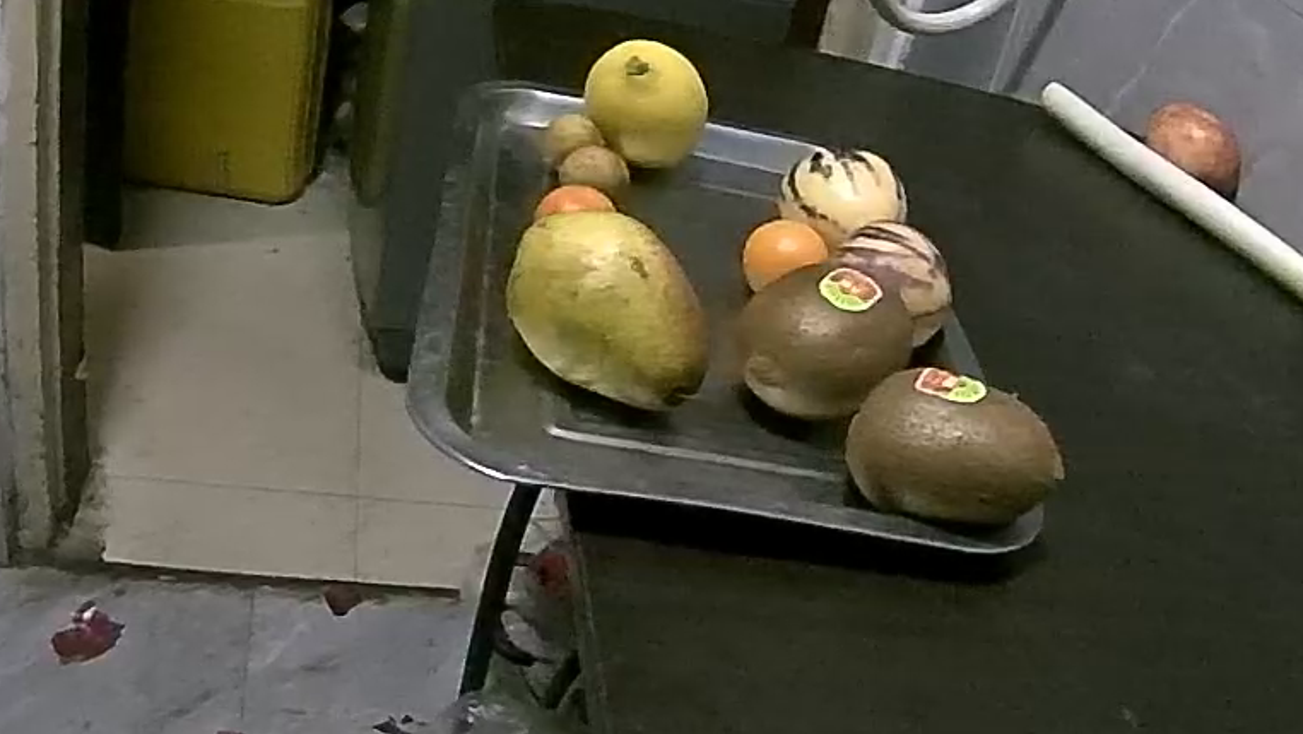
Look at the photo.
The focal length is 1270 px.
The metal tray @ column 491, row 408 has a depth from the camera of 0.405 m.
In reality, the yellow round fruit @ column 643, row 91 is 0.050 m wide.
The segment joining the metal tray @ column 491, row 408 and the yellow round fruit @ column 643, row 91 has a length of 0.201 m.
